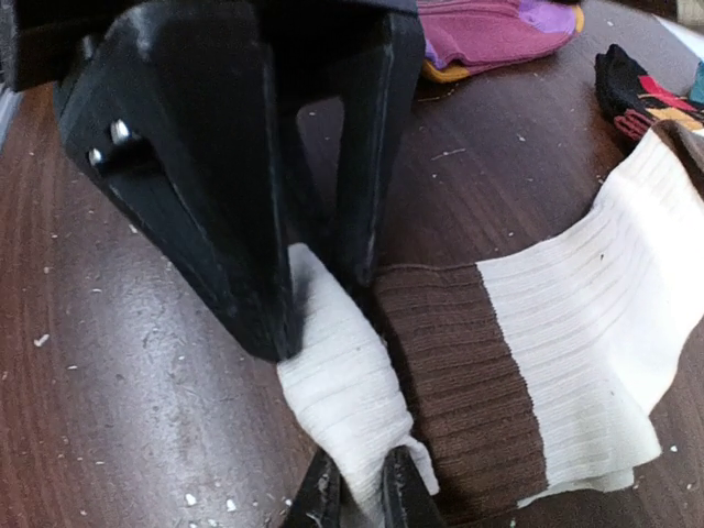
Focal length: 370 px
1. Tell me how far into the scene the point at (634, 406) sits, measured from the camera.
~9.9 cm.
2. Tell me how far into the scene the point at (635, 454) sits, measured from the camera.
~8.8 cm.
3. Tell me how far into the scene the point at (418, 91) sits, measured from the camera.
~17.6 cm.
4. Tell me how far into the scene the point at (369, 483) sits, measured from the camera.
~7.5 cm.
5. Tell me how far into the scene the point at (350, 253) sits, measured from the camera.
~10.6 cm.
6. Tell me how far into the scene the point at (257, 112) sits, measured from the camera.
~5.3 cm.
